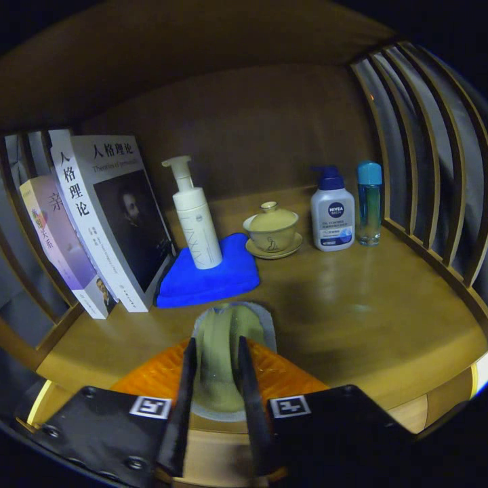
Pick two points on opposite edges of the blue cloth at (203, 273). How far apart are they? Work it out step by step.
Real span ≈ 12.8 cm
Edge pixels: (160, 286), (253, 259)
Span in pixels = √((253 - 160)² + (286 - 259)²) = 97 px
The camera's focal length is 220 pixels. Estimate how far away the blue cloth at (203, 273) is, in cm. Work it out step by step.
Distance = focal length · real span / span in pixels = 220 · 12.8 / 97 = 29.0 cm
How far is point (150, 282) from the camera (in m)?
0.297
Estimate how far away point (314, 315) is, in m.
0.206
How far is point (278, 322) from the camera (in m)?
0.212
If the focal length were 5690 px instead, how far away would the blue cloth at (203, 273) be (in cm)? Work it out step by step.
Distance = focal length · real span / span in pixels = 5690 · 12.8 / 97 = 750.8 cm
